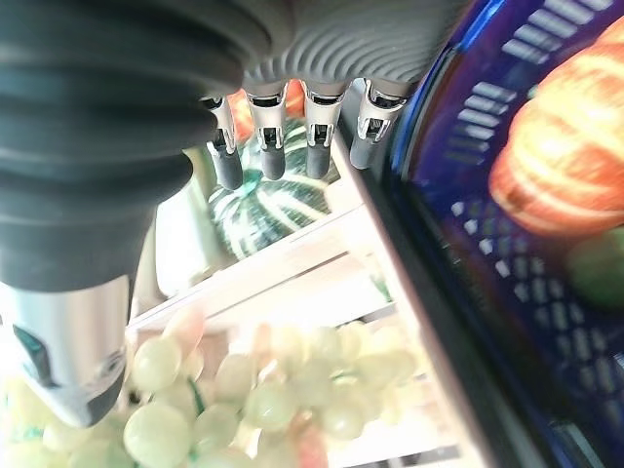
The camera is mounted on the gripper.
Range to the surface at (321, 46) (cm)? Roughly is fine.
That's 7 cm.

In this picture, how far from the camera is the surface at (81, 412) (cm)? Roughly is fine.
Its depth is about 8 cm.

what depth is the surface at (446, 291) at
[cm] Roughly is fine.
Roughly 28 cm.

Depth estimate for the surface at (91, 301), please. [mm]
Roughly 61 mm from the viewpoint.

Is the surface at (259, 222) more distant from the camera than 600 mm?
no

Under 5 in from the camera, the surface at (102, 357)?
yes

